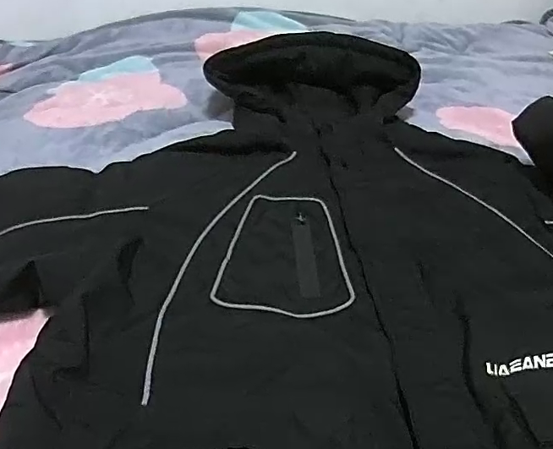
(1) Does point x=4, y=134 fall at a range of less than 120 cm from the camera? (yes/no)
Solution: yes
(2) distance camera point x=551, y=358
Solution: Depth: 32 cm.
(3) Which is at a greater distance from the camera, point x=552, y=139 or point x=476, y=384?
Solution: I'd go with point x=552, y=139.
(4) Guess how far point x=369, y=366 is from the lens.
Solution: Around 32 cm.
